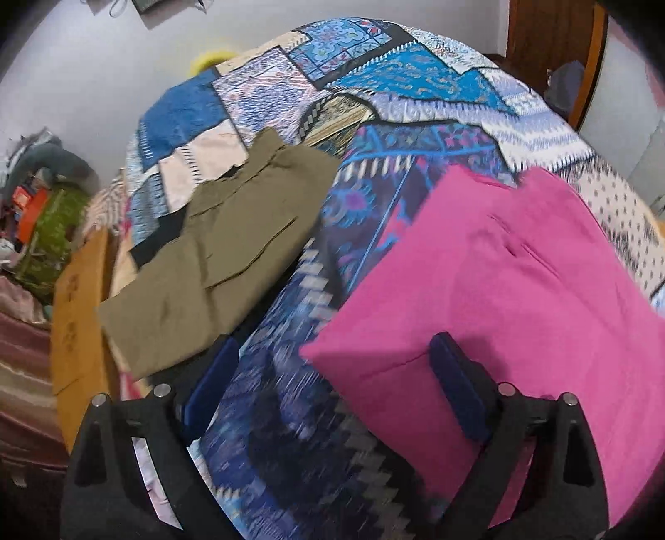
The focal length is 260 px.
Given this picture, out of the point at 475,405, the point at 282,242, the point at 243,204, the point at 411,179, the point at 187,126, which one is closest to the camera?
the point at 475,405

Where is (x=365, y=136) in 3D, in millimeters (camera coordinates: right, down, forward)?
(26, -105, 185)

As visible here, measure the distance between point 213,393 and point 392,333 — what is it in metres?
0.08

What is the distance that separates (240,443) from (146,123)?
0.63 meters

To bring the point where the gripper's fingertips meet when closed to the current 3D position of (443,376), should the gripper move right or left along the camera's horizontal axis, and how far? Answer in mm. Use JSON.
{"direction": "right", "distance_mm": 44}

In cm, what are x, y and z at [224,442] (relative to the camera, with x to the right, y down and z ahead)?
(-9.2, 14.7, 16.3)

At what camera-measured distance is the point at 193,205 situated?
0.29 meters

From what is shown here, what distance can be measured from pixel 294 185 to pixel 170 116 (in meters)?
0.41

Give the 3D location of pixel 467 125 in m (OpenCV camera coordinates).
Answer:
(0.138, -0.148, 0.208)

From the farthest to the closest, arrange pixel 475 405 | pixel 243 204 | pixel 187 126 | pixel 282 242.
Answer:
1. pixel 187 126
2. pixel 243 204
3. pixel 282 242
4. pixel 475 405

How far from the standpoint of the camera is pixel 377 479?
9.0cm

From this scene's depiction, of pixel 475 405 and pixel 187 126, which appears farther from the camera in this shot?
pixel 187 126

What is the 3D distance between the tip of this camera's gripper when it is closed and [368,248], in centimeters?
6.6

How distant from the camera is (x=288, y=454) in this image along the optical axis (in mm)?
116

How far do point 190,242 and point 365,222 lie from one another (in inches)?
8.81

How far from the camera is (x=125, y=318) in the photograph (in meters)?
0.24

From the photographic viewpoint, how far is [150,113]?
0.40 m

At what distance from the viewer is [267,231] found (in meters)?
0.23

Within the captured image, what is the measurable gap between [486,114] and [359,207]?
224 mm

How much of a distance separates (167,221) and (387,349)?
36.4cm

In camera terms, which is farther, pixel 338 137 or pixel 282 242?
pixel 338 137

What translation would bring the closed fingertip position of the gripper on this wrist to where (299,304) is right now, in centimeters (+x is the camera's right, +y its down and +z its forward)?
(-2.1, -1.2, 2.6)

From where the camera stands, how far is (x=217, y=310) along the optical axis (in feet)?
0.75

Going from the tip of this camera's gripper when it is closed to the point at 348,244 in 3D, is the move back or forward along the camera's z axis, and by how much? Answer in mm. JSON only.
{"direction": "forward", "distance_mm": 37}

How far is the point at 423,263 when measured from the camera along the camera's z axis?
0.13 m

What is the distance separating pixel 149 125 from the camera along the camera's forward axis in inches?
15.21

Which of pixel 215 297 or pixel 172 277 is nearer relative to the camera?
pixel 215 297
